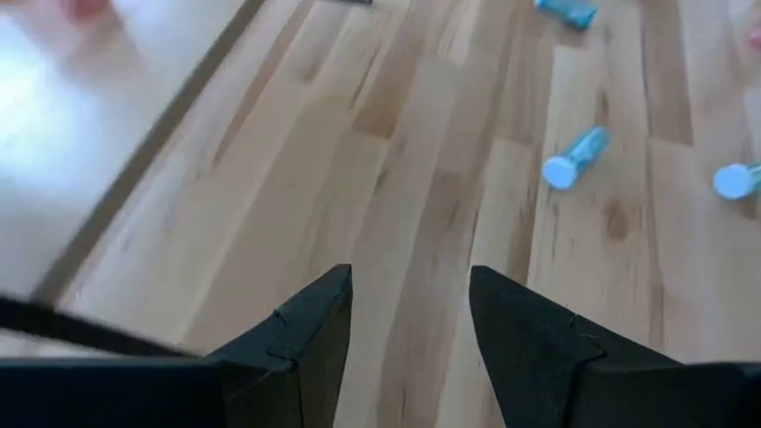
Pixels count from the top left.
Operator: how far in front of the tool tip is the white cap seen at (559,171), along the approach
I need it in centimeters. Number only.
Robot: 20.6
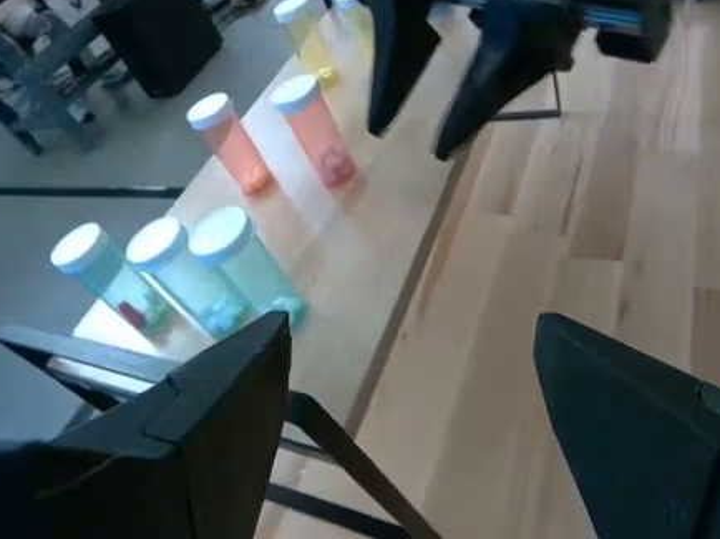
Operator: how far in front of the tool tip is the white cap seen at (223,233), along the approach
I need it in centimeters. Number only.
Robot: 11.7
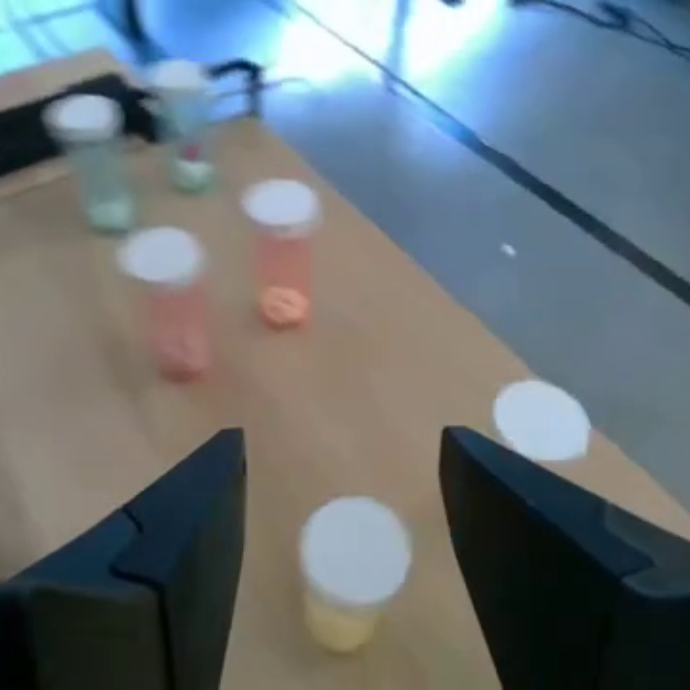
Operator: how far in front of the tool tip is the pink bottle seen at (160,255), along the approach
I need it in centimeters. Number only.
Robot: 11.5
